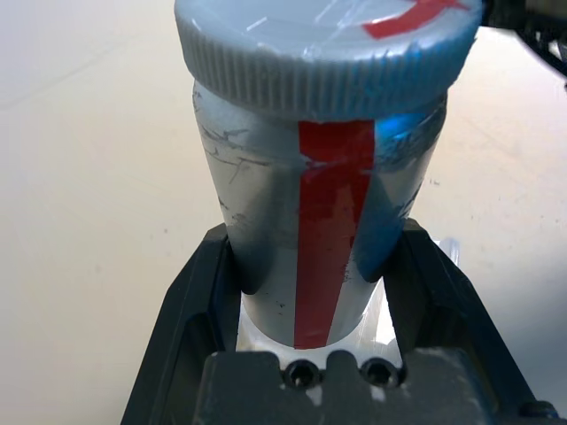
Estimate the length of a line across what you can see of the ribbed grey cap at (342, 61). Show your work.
True size ≈ 4.9 cm
Edges: (184, 61), (464, 61)
Size in the image = 464 - 184 = 280 px
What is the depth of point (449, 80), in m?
0.060
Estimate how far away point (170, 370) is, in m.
0.070
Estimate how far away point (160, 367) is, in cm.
7.0
